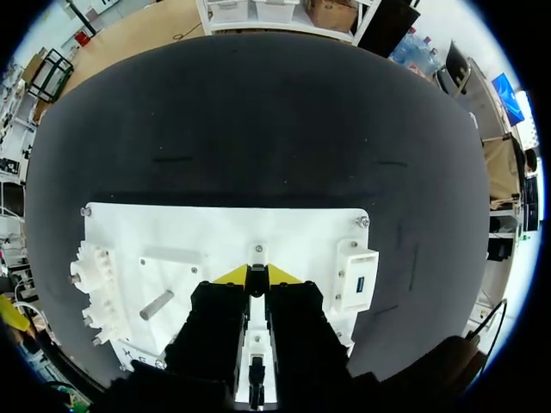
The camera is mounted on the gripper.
Distance of pixel <126, 120> from the lens?
Estimated at 143 mm.
depth of pixel <385, 81>
Estimated at 156 mm.
Say the depth of pixel <170, 292>.
Pixel <170, 292> sits about 123 mm away.
How far does the board near <172, 228> lie from the point of view of this shot?
Roughly 133 mm from the viewpoint.
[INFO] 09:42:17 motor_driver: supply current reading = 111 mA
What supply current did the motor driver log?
111 mA
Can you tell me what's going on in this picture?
A wide-angle view looks down past a black gripper at a white board with fittings attached, lying on a dark surface in a cluttered workspace.
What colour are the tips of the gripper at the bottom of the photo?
The gripper's tips are yellow.
